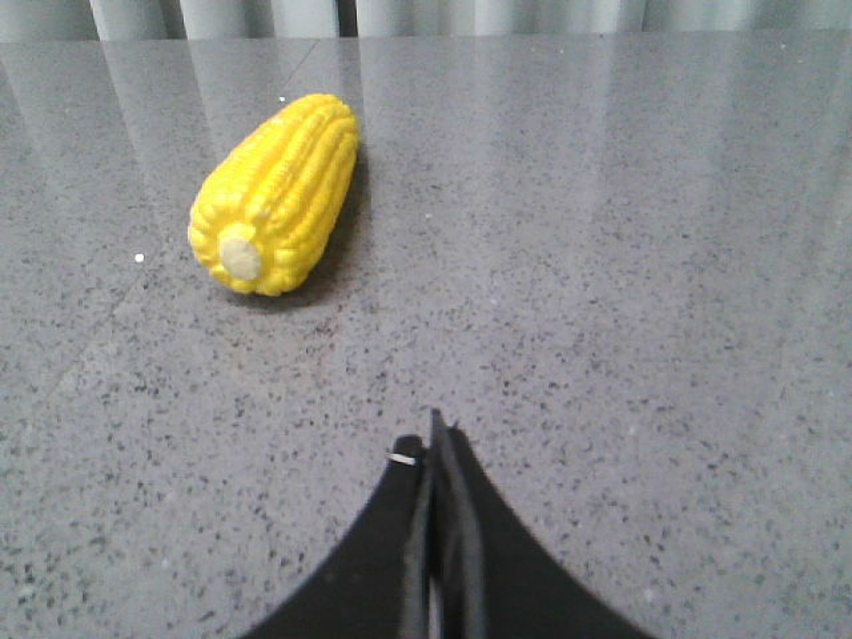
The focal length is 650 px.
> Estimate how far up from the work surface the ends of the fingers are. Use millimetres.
I'd estimate 51mm.
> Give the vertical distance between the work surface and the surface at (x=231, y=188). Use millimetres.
Its height is 47mm.
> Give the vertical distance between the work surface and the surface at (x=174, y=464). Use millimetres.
It's 0mm up.
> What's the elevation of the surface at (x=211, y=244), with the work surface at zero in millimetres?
Its height is 29mm.
